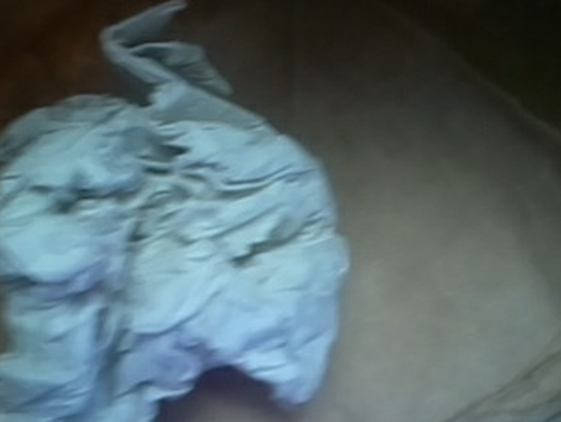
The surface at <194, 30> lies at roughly 11.5 centimetres from the camera.
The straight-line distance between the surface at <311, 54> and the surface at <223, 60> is 1.6 centimetres.
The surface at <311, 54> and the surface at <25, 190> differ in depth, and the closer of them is the surface at <25, 190>.
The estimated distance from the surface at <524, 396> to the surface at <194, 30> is 8.6 centimetres.
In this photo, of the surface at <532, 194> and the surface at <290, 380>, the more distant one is the surface at <532, 194>.
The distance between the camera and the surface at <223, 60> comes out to 11.5 centimetres.
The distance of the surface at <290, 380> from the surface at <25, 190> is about 4.4 centimetres.
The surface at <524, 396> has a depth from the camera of 10.3 centimetres.
